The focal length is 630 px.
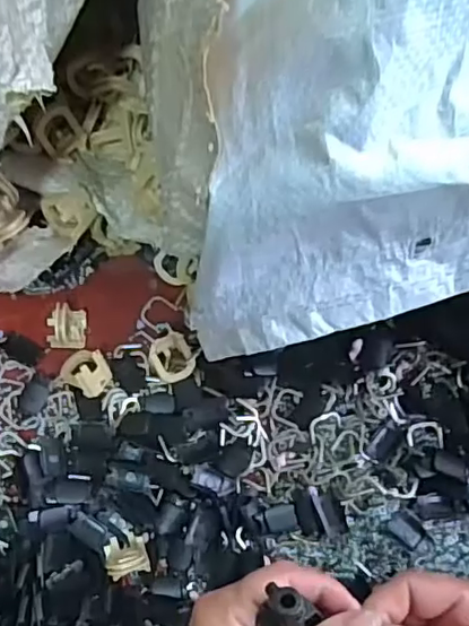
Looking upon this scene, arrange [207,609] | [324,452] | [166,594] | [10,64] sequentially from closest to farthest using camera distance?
[10,64]
[207,609]
[166,594]
[324,452]

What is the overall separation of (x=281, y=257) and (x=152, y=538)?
0.15 meters

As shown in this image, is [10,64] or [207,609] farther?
[207,609]

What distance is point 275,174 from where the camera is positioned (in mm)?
269

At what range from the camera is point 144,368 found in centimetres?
34.7

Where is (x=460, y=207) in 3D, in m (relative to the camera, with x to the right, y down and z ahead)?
(0.085, -0.035, 0.270)

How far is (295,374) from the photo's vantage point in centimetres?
34.5

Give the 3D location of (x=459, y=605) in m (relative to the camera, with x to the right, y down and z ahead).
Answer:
(0.096, 0.125, 0.258)

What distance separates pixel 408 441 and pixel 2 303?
9.21 inches

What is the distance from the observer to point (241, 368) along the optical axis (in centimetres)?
34.0

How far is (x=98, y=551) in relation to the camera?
30.1cm

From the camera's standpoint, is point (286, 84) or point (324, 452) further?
point (324, 452)

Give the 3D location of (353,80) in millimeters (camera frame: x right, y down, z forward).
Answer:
(40, -78, 259)

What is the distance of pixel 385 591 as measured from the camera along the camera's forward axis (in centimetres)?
26.4

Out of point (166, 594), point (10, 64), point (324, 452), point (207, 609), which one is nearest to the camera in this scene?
point (10, 64)

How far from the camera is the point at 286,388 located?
0.34 metres

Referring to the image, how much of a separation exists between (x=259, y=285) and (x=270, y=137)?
6.0 cm

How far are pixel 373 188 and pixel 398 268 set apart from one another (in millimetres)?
43

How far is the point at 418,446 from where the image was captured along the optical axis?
0.34m

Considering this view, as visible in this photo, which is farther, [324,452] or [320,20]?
[324,452]

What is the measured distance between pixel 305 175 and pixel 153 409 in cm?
14.2

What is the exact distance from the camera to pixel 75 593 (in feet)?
0.96

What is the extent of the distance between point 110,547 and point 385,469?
15.0 cm
